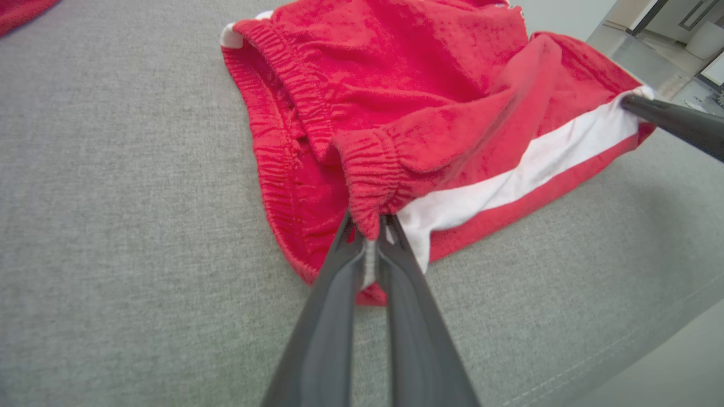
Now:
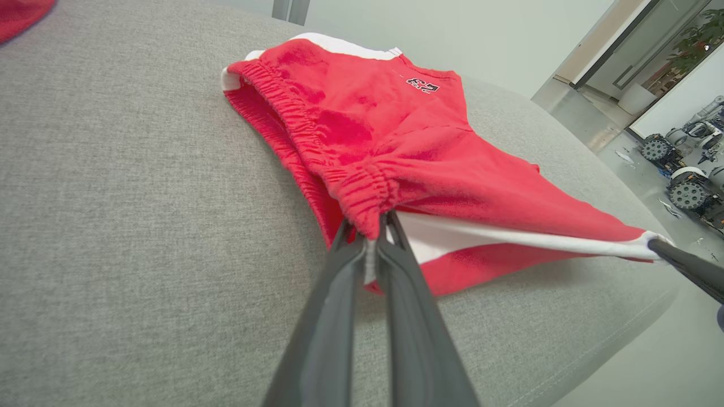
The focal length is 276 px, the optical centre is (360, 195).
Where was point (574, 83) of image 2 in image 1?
[632, 29]
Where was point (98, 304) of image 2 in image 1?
[120, 251]
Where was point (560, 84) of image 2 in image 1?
[614, 31]
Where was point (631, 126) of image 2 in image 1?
[703, 72]
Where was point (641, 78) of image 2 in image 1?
[714, 15]
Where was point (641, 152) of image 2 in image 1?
[716, 100]
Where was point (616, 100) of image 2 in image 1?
[683, 44]
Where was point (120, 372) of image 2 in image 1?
[143, 317]
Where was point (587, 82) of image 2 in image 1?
[647, 27]
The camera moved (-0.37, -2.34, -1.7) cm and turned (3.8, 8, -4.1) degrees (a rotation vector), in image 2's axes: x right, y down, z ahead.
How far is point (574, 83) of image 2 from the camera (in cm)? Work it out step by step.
Same point in image 1: (632, 29)
Lens distortion: too large to triangulate
Depth: about 366.9 cm
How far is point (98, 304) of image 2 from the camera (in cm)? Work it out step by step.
Same point in image 1: (120, 251)
Lens distortion: too large to triangulate
Depth: about 10.8 cm
